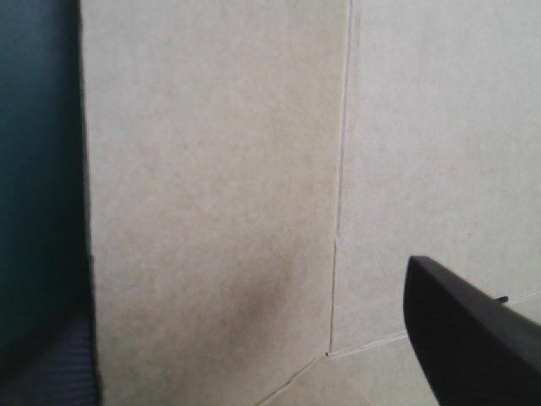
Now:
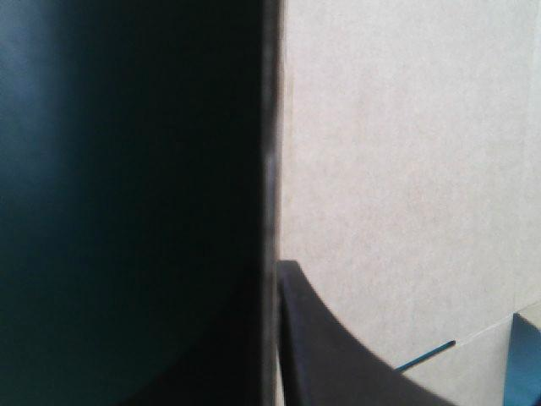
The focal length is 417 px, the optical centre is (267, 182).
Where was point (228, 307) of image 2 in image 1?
on the gripper
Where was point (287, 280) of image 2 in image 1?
on the gripper
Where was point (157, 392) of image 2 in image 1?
on the gripper
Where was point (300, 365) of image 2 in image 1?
on the gripper
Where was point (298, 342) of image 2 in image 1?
on the gripper
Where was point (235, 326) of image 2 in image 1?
on the gripper
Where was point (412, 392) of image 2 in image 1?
on the gripper
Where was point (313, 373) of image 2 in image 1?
on the gripper
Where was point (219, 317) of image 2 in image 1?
on the gripper
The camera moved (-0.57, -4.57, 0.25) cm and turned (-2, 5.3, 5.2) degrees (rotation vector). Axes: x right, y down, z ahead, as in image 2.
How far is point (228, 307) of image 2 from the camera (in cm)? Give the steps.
In image 1: it moves with the camera, so can't triangulate
Depth by eye ≈ 9.0 cm
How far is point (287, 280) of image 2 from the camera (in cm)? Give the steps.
In image 1: it moves with the camera, so can't triangulate
Depth by eye ≈ 10.2 cm
